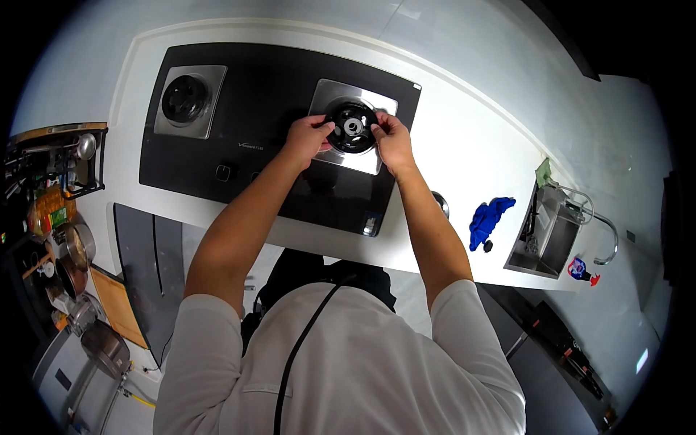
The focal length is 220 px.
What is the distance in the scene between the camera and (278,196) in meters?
0.371

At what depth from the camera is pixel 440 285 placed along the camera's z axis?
1.152ft

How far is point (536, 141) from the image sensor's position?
1.735 feet

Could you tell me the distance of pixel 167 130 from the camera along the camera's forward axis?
421 millimetres

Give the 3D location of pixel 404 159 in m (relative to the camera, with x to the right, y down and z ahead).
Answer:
(0.130, -0.135, 0.413)

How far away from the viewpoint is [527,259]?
955 millimetres

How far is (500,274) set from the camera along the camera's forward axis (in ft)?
2.425

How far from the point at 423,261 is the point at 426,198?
117 mm

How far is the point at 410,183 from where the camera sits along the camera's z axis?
1.319 feet

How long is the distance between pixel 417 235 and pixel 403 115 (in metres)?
0.306

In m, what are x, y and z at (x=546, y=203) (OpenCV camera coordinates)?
(1.142, -0.132, 0.815)

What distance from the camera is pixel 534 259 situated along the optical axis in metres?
0.965

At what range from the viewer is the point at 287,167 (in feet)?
1.230

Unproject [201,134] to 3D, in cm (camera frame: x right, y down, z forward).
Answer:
(-34.6, -23.5, 44.8)

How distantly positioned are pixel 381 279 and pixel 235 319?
576mm
